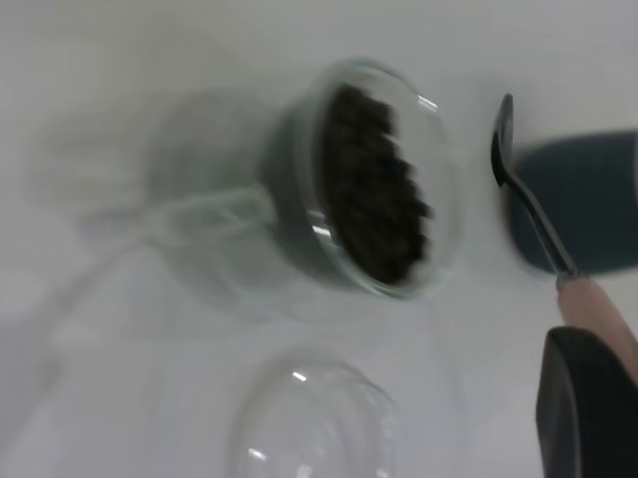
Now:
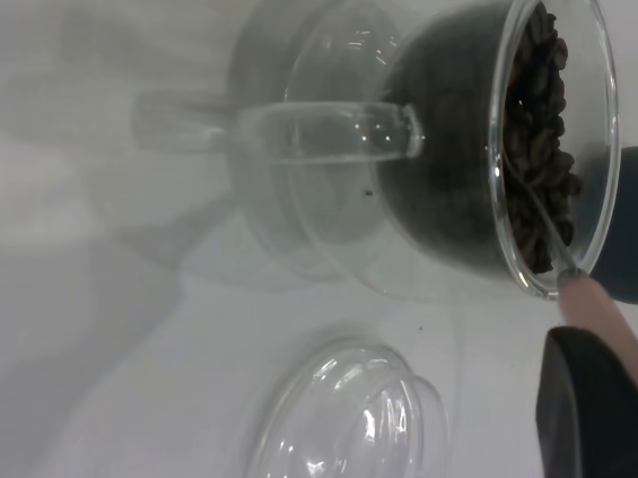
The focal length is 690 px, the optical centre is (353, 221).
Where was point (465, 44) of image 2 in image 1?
[287, 134]
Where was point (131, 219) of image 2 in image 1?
[90, 308]
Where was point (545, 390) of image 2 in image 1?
on the gripper
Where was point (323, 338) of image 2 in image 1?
[274, 363]
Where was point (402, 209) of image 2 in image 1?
[285, 256]
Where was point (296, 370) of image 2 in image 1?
[254, 392]
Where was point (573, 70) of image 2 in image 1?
[402, 120]
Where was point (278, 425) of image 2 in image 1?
[247, 437]
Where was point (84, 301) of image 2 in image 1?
[65, 373]
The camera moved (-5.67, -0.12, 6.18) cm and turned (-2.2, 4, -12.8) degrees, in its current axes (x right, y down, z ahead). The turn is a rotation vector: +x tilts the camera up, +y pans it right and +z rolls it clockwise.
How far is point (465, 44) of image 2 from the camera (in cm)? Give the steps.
Match in image 1: (287, 134)
Lens distortion: small
Corrected for the turn = (287, 134) rotated by (2.2, -4, 12.8) degrees = (262, 88)
Disparity in x = 262 − 465 = -203 px
Pixels from centre = 262 − 353 = -91 px
Depth = (focal length × move right − pixels from centre × move ahead) / disparity = (690 × (-5.67) − (-91) × 6.18) / (-203) = (-3912.3 − (-562.38)) / (-203) = -3349.92 / (-203) = 16.5 cm
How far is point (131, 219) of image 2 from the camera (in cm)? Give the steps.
Match in image 1: (90, 308)
Lens distortion: small
Corrected for the turn = (90, 308) rotated by (2.2, -4, 12.8) degrees = (24, 216)
Disparity in x = 24 − 131 = -107 px
Pixels from centre = 24 − 353 = -329 px
Depth = (focal length × move right − pixels from centre × move ahead) / disparity = (690 × (-5.67) − (-329) × 6.18) / (-107) = (-3912.3 − (-2033.22)) / (-107) = -1879.08 / (-107) = 17.6 cm
